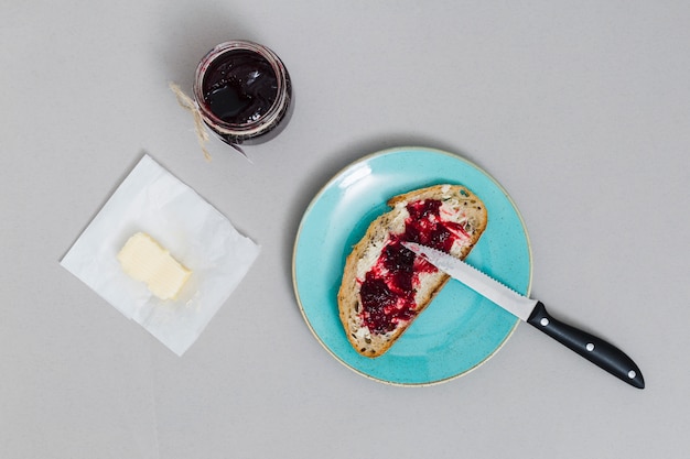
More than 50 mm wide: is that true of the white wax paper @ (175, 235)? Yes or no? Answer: Yes.
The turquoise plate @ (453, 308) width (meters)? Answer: 0.19 m.
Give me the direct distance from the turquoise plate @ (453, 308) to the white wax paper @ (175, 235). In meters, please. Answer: 0.23 m.
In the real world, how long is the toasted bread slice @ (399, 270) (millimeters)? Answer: 150 mm.
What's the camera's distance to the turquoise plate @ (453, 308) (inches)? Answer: 30 in.
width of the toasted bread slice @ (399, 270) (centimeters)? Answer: 7 cm.
